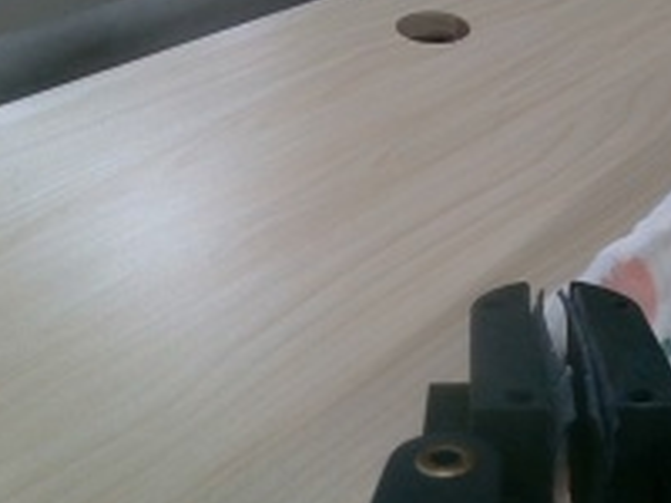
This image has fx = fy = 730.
[request] Does the spot at pixel (159,102) sit beyond the 20 centimetres mark from the camera?
[reply] yes
[request] What distance is the spot at pixel (417,286) from the camera at, in centimetres?
[reply] Maybe 30.7 centimetres.
[request] Distance of the spot at pixel (394,5) from the lens, in centimetres?
[reply] Maybe 51.5 centimetres.
[request] Quick check: how far is the spot at pixel (223,159) from the spot at pixel (159,102), in centimetres?
[reply] roughly 6.9 centimetres
[request] Estimate the real-world distance between the spot at pixel (88,501) and the spot at pixel (394,5). (Unit: centimetres)
[reply] ~38.6 centimetres
[request] Find the difference in distance from the camera, the spot at pixel (223,159) versus the spot at pixel (88,501). (Unit: centimetres)
[reply] 13.9 centimetres, approximately.
[request] So how far is the spot at pixel (119,316) from the spot at pixel (417,286), in centimetres?
[reply] They're about 11.9 centimetres apart.
[request] Give the depth of the spot at pixel (119,316) relative to the camera. (Unit: centimetres)
[reply] I'd say 30.8 centimetres.
